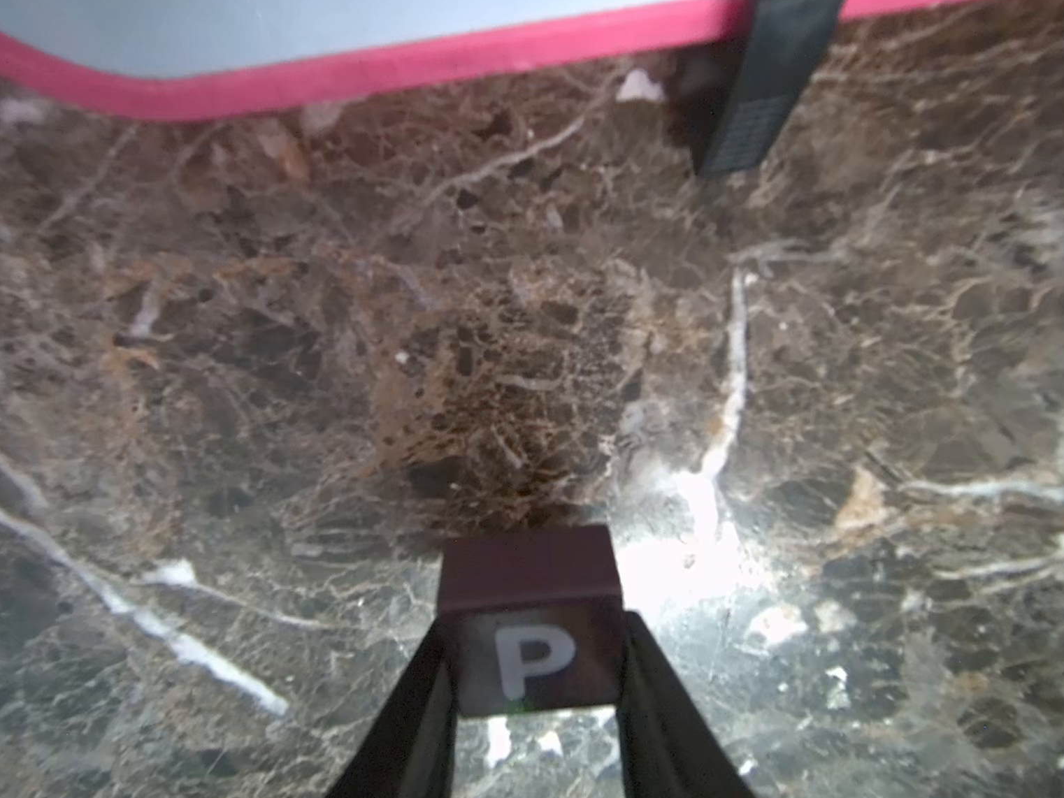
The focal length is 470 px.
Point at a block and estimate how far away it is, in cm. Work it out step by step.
Pixel: (530, 622)
Endpoints: (438, 630), (623, 611)
Size in the image = √((623 − 438)² + (630 − 611)²) = 186 px
Actual size ≈ 3.0 cm
Distance = focal length × actual size ÷ size in the image = 470 × 3.0 ÷ 186 = 7.6 cm
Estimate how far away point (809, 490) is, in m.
0.11
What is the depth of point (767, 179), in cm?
9.6
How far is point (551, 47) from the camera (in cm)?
8.2
